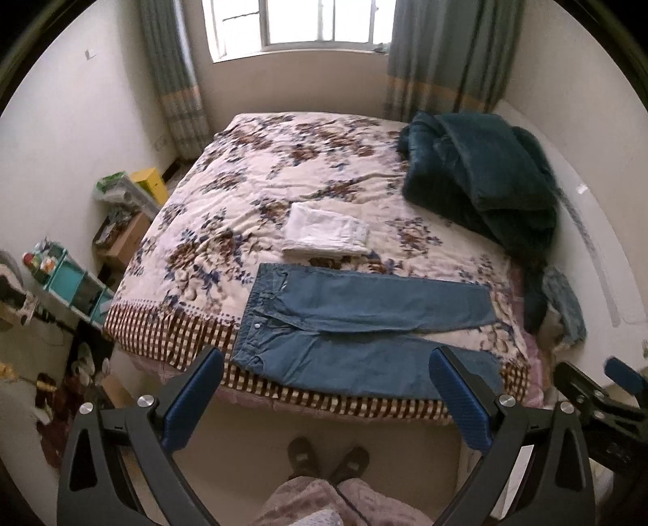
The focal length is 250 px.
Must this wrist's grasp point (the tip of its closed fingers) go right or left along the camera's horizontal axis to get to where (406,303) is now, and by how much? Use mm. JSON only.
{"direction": "right", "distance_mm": 264}

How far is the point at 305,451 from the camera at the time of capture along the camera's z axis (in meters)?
0.882

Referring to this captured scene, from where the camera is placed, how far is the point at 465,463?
782 millimetres

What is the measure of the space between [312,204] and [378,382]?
0.741 meters

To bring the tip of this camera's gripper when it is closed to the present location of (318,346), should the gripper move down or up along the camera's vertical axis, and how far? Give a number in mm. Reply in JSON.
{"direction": "down", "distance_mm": 174}

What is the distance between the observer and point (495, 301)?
0.794m

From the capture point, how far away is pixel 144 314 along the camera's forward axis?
0.737 metres

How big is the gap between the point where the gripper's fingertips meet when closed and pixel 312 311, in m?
0.627

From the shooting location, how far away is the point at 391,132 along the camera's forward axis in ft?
4.570

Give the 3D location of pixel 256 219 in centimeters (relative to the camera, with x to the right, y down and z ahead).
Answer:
(-28.2, -22.2, 97.1)

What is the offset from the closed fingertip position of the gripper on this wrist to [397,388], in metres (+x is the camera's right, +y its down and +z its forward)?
(0.204, 0.289, 0.498)

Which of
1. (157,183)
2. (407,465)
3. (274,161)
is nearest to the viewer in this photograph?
(407,465)

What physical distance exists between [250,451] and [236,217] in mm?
1063

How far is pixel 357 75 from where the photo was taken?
1414mm

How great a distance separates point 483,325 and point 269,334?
2.385ft

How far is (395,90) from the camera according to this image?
1.391 meters

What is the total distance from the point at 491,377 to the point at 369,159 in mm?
1160

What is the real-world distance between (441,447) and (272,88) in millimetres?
2644

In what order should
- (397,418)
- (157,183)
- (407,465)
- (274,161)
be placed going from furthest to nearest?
(157,183) > (274,161) > (407,465) > (397,418)

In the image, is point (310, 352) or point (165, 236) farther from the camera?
point (165, 236)

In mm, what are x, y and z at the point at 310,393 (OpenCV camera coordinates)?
(-42, 333, 633)

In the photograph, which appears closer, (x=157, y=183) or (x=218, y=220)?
(x=218, y=220)

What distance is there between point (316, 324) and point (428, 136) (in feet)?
3.416

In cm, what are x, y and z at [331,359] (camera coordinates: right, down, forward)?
(1.8, 24.4, 67.3)

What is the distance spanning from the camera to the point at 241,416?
3.240ft

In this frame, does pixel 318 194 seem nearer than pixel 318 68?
Yes

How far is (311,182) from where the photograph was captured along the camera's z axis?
1108mm
